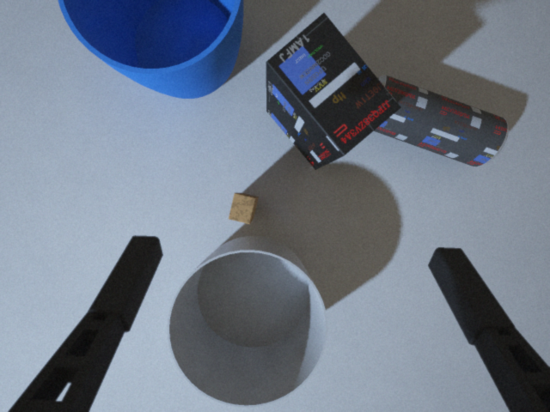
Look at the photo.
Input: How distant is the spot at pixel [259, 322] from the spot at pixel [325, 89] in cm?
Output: 25
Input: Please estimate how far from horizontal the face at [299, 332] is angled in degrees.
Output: 88
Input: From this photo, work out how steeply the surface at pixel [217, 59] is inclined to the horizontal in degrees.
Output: 87
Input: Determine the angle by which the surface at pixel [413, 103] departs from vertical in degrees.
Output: 88
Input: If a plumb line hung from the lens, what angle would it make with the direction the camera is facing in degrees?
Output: 3
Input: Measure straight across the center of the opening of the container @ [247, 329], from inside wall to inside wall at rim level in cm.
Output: 13
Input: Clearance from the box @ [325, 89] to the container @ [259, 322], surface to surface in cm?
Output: 9
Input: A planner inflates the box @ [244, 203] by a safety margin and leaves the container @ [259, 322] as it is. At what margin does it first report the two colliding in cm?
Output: 2
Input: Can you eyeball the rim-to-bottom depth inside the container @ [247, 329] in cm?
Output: 9
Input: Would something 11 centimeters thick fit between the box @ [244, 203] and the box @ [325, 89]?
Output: No.
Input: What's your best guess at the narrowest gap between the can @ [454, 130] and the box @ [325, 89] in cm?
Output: 1
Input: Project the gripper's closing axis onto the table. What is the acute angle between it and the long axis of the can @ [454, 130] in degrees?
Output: 17
